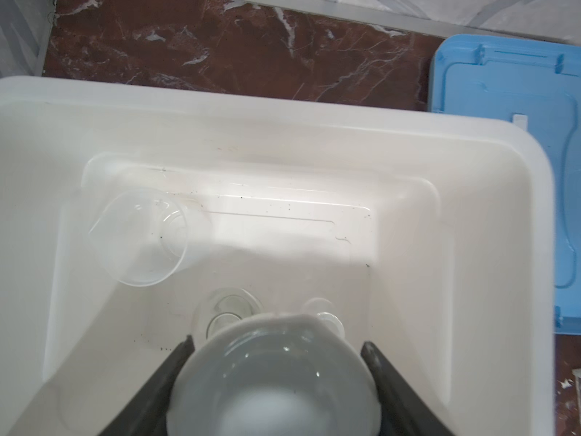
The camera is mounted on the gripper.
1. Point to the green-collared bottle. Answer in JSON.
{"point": null}
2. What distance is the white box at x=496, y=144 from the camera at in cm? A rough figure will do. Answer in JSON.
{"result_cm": 14}
